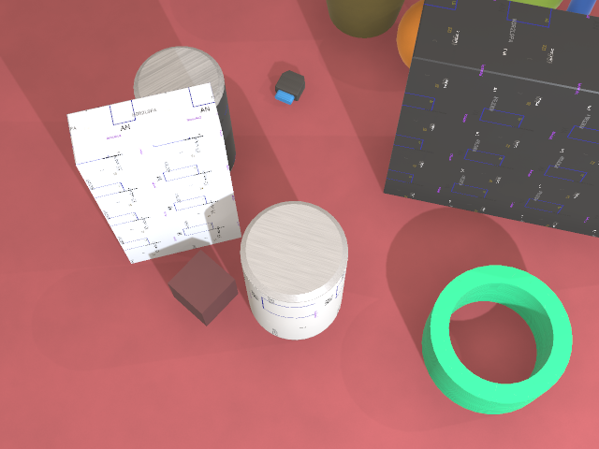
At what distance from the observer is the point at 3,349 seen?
668mm

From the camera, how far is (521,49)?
528 millimetres

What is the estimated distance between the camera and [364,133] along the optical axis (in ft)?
2.422

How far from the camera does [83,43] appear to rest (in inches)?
30.44

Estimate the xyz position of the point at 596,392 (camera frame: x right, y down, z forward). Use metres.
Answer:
(0.227, 0.129, 0.654)

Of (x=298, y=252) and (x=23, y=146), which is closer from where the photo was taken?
(x=298, y=252)

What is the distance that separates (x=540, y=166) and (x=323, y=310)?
0.614 ft

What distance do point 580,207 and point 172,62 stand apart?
1.077ft

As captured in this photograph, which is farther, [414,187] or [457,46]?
[414,187]

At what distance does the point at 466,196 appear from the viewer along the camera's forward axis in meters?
0.687

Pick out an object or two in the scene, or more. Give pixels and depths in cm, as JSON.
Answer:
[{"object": "cube", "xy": [203, 287], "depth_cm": 64.9}, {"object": "can", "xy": [294, 268], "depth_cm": 57.6}]

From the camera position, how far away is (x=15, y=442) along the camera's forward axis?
2.105ft

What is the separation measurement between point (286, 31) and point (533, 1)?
0.711 ft

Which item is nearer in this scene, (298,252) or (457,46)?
(457,46)

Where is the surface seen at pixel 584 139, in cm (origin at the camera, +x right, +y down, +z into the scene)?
(18.9, -5.6, 56.8)

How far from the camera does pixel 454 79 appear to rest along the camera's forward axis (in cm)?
53.8

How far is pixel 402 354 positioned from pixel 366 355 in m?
0.029

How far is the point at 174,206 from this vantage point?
614 mm
